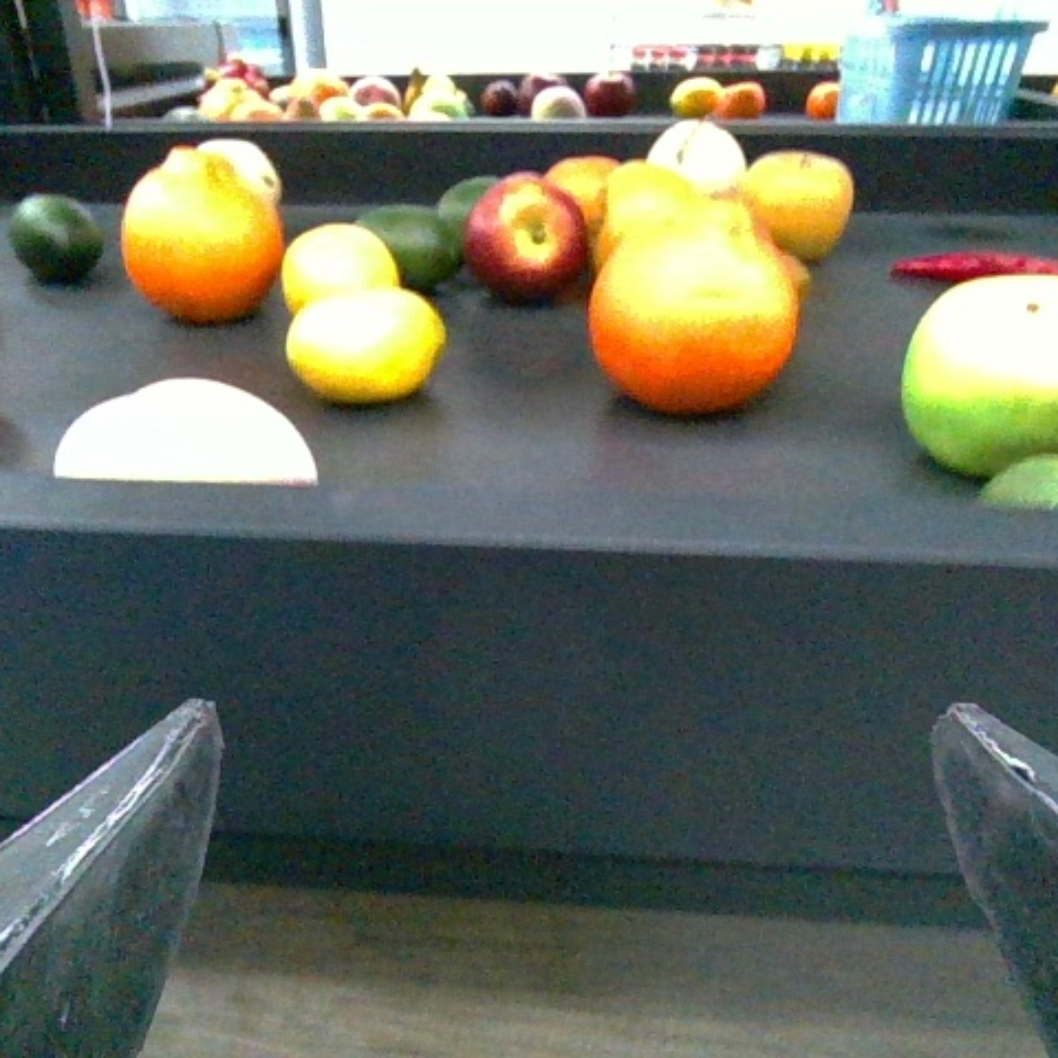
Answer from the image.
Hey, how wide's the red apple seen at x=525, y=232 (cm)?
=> 7.7
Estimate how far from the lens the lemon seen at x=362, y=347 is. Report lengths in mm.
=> 414
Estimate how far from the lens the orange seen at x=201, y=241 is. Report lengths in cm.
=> 51.5
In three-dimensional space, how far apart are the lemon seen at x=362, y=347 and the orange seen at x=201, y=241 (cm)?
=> 17.3
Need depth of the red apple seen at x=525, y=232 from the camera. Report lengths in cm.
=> 54.6
